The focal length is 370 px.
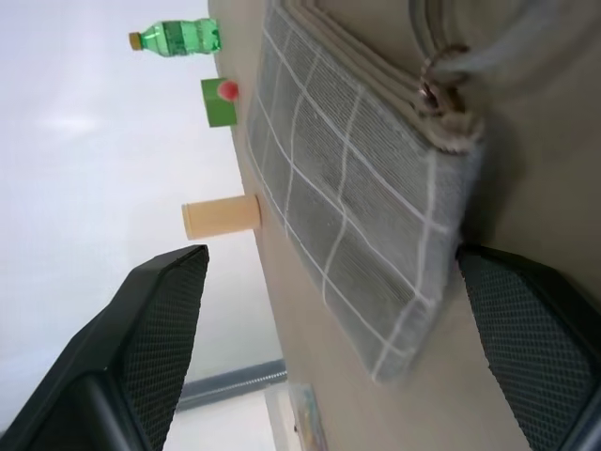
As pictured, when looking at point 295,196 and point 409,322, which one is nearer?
point 409,322

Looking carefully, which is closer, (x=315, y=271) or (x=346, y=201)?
(x=346, y=201)

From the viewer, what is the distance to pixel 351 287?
0.149 meters

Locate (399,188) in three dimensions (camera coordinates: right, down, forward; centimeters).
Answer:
(2.5, -1.0, 9.6)

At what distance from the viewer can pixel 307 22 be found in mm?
143

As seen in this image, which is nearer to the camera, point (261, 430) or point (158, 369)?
point (158, 369)

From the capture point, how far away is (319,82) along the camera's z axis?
13.1 cm

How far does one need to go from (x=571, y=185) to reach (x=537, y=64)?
0.083 feet

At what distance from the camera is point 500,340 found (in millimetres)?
80

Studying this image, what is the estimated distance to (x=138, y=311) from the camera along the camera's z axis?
0.207 feet

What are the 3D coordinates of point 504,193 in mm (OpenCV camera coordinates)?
(46, -8, 85)

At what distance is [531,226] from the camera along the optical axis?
0.083 meters

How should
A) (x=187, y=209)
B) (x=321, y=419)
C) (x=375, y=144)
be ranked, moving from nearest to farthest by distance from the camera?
(x=375, y=144)
(x=321, y=419)
(x=187, y=209)

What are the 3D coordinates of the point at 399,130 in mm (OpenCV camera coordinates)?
(23, -23, 89)

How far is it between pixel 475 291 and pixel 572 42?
0.179ft

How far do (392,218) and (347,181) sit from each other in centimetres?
2.5

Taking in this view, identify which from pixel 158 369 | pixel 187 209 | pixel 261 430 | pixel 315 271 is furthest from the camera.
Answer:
pixel 261 430

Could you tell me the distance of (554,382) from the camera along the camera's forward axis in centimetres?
6.4

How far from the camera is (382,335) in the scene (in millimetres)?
139

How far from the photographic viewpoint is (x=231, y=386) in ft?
2.620

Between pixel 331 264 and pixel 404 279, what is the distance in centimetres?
5.0

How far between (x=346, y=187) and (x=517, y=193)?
5.5 centimetres
